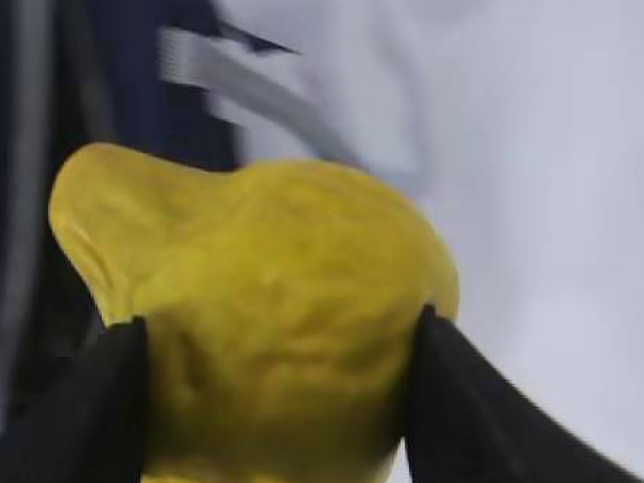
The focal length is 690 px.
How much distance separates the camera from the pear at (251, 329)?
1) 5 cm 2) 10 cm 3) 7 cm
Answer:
2
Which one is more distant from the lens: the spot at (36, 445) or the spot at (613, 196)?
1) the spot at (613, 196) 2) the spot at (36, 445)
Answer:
1
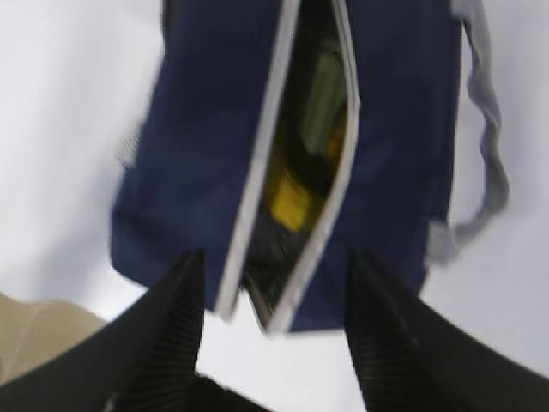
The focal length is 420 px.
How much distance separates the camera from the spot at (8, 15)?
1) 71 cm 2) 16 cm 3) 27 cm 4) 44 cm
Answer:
4
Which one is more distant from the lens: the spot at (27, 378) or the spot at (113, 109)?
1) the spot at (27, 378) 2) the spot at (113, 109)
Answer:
2
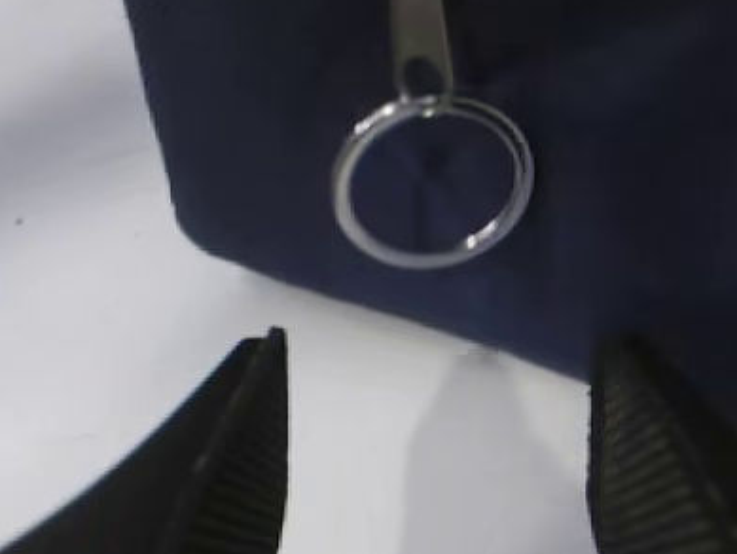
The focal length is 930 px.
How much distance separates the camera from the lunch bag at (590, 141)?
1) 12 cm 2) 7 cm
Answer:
1
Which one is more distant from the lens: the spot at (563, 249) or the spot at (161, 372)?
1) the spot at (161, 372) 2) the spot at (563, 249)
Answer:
1
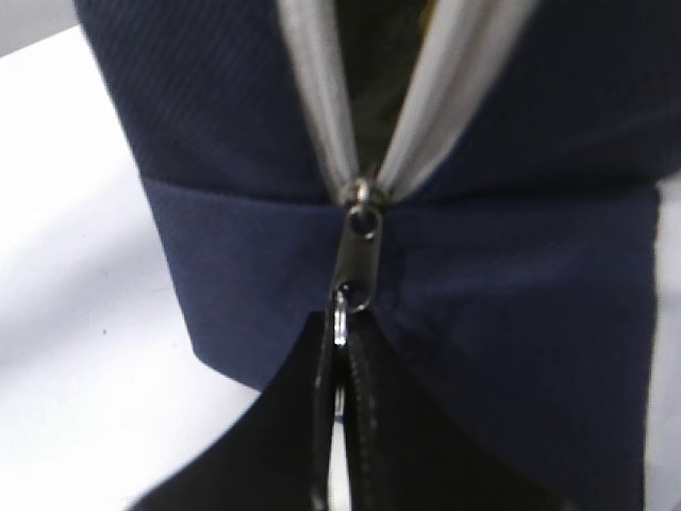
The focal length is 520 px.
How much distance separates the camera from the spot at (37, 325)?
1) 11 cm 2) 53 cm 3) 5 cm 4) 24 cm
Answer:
4
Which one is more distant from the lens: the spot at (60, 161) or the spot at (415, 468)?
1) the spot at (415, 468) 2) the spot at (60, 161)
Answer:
2
